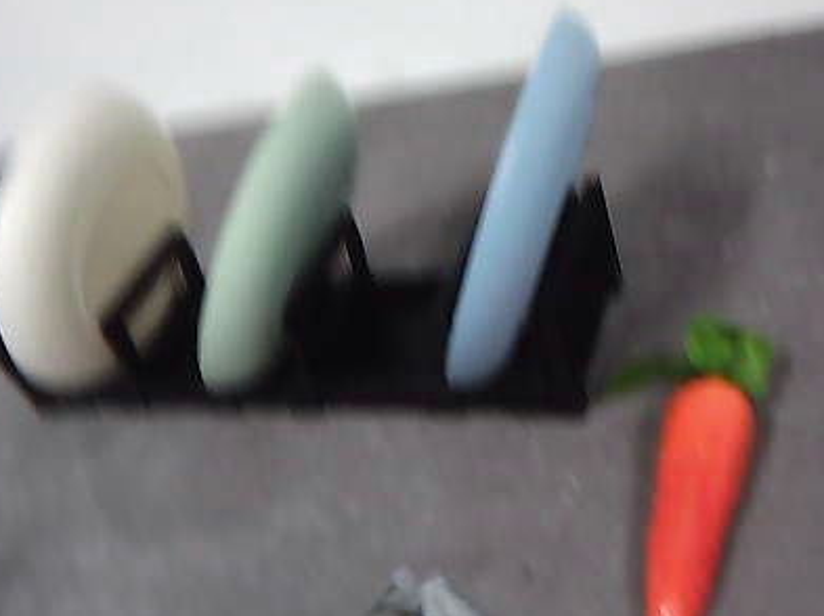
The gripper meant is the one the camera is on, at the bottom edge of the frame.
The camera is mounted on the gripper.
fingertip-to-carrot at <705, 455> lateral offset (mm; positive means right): +128
